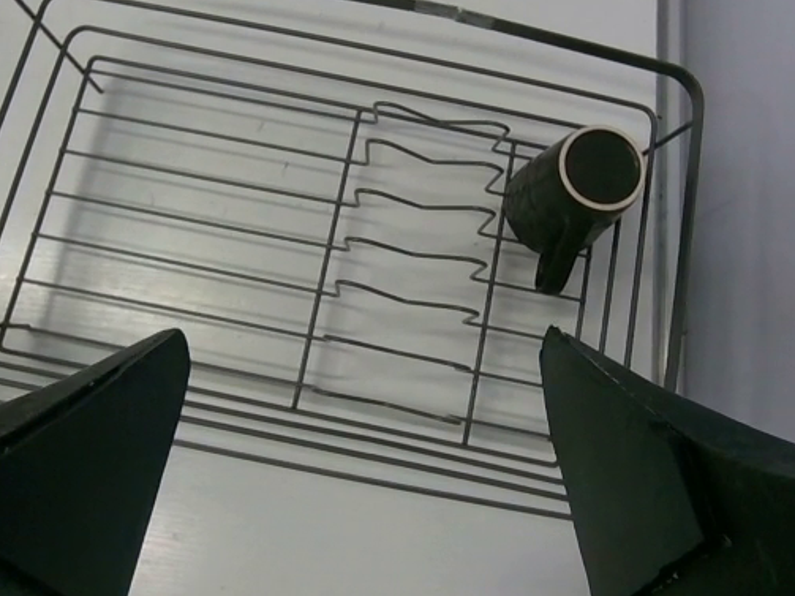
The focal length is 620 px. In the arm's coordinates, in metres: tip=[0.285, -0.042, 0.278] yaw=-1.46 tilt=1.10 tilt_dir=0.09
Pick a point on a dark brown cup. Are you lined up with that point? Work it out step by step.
Dark brown cup: pixel (569, 192)
Going straight down, the gripper lands at: (366, 386)
Error right in the image ≈ 0.110 m
Error up in the image ≈ 0.099 m
Image right, in the arm's axes = (cos(yaw), sin(yaw)) = (cos(-1.46), sin(-1.46)) = (0.111, -0.994)
Image up, in the arm's axes = (-sin(yaw), cos(yaw)) = (0.994, 0.111)
Move = error right × image right + error up × image up = 0.110 × (0.111, -0.994) + 0.099 × (0.994, 0.111) = (0.111, -0.098) m
New position = tip + move = (0.285, -0.042) + (0.111, -0.098) = (0.396, -0.140) m
Length of the move = √(0.111² + (-0.098)²) = 0.148 m
Lined up (within 0.02 m)? 0.148 ≥ 0.02, so no
